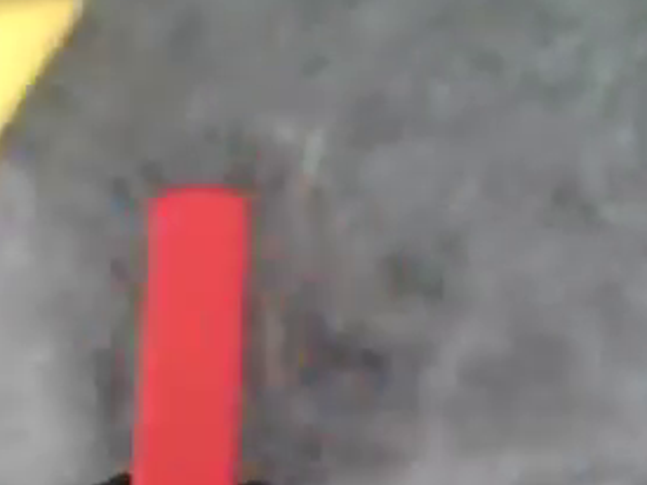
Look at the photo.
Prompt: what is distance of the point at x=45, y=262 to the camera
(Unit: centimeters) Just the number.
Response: 11.7

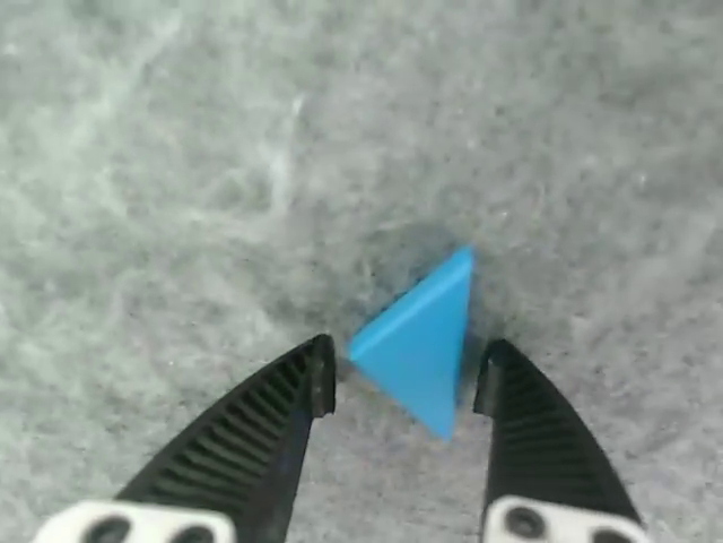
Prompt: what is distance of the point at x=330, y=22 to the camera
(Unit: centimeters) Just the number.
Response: 9.2

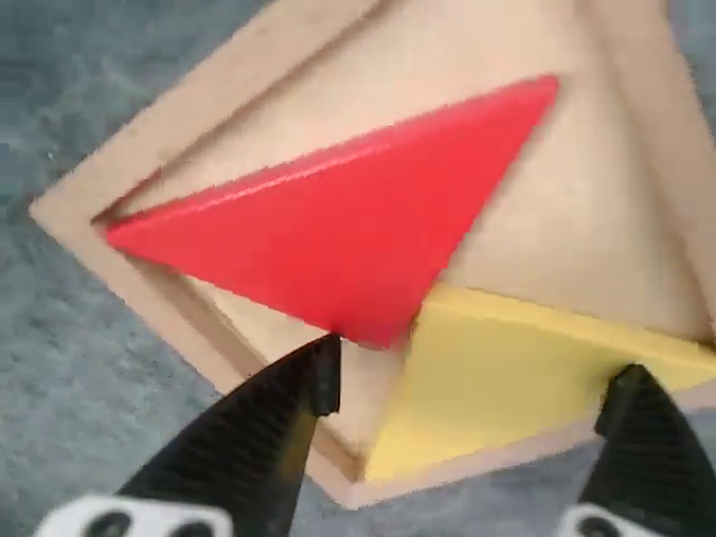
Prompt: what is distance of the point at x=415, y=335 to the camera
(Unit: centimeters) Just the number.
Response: 12.6

